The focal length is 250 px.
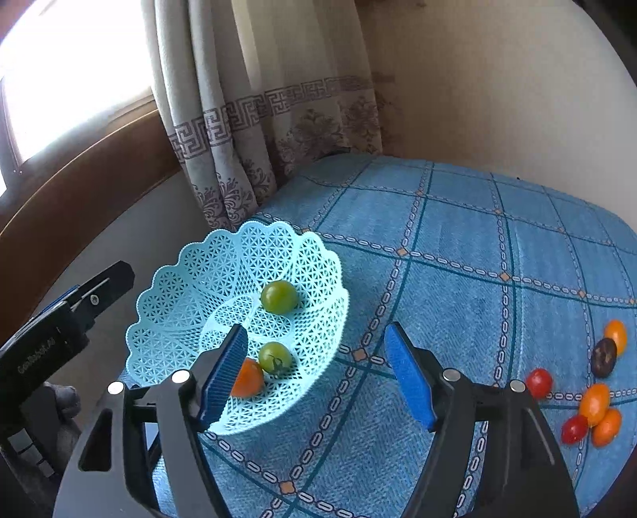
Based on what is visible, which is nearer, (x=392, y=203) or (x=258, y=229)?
(x=258, y=229)

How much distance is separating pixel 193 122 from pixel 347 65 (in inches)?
19.70

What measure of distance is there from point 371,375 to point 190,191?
37.3 cm

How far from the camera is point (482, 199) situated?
1.021 feet

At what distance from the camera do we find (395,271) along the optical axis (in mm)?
251

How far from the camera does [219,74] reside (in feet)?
0.760

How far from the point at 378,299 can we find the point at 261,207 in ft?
0.737

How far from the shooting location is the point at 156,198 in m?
0.312

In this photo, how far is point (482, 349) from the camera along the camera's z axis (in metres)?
0.171

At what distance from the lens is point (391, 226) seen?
0.979ft

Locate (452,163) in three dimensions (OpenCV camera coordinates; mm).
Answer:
(612, -444, 914)

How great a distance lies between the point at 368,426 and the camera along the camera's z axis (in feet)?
0.491

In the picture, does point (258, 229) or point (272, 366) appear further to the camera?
point (258, 229)

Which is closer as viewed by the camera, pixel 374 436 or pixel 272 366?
pixel 374 436

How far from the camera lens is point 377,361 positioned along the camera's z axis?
18.8cm

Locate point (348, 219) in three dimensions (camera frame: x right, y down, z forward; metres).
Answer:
(0.044, -0.058, 0.323)

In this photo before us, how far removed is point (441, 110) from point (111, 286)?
3.706 ft

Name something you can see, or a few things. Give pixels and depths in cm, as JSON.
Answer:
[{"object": "blue tabletop", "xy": [458, 246], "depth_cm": 25.5}, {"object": "lattice basket", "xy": [190, 287], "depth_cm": 25.4}]
